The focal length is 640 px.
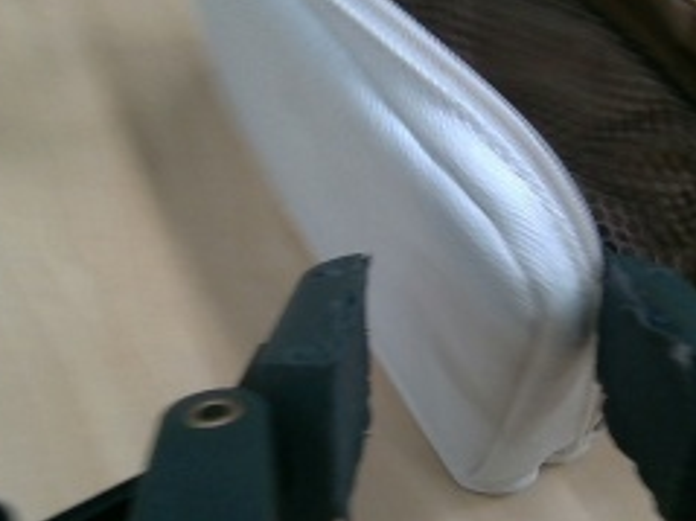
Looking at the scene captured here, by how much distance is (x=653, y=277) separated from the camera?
0.087 m

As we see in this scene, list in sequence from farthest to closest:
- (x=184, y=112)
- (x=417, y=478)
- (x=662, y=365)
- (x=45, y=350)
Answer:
(x=184, y=112)
(x=45, y=350)
(x=417, y=478)
(x=662, y=365)

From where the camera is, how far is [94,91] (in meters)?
0.257

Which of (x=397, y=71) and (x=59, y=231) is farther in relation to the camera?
(x=59, y=231)

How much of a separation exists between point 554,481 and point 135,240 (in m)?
0.147

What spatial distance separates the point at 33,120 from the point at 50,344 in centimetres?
9.9

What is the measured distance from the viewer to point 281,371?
0.073 m

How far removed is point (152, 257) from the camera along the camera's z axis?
20.7 centimetres

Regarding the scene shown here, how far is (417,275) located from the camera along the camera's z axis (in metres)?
0.138

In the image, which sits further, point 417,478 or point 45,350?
point 45,350

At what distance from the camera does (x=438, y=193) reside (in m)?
0.101

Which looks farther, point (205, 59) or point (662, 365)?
point (205, 59)

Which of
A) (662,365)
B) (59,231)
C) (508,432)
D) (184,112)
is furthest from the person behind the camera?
(184,112)

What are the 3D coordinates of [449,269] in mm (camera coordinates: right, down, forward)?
(21, 2, 128)

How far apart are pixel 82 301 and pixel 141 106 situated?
0.091 meters

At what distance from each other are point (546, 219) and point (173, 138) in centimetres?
18.1

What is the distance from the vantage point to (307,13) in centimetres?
15.0

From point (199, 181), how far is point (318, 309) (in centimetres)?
15.7

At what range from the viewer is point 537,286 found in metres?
0.091

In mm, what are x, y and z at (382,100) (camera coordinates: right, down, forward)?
(8, -33, 131)

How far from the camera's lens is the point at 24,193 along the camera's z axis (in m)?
0.222

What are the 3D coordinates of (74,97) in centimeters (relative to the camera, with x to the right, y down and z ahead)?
(-10.2, -6.2, 25.5)

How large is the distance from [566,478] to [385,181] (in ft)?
0.315
